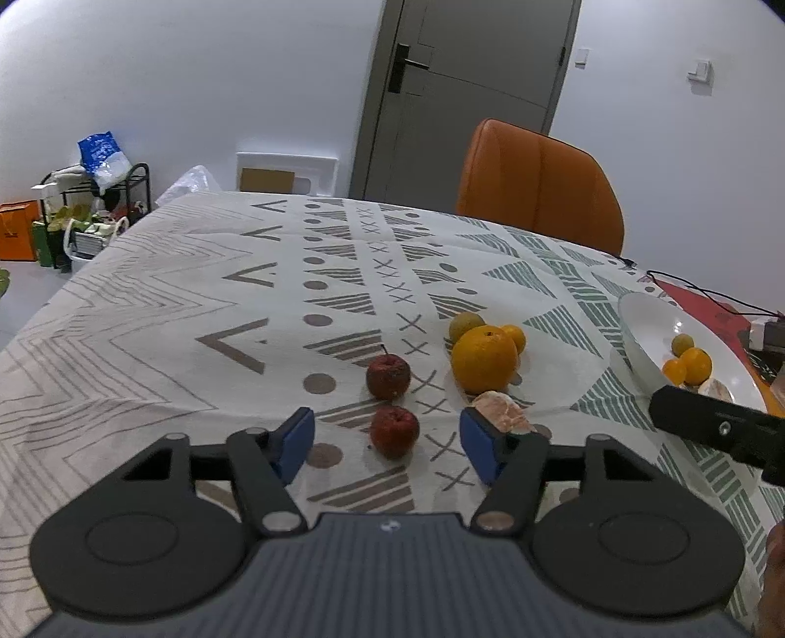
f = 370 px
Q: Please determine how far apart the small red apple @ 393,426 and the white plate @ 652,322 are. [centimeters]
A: They're about 32.4 centimeters apart.
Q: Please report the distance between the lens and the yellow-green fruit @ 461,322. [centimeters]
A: 24.4 centimeters or so.
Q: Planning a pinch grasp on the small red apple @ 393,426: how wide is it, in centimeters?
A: Probably around 2.3 centimeters.
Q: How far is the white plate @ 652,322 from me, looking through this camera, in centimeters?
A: Maybe 32.0 centimeters.
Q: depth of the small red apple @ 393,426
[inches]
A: 6.6 inches from the camera.
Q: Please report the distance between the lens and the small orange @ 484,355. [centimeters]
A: 20.6 centimeters, roughly.
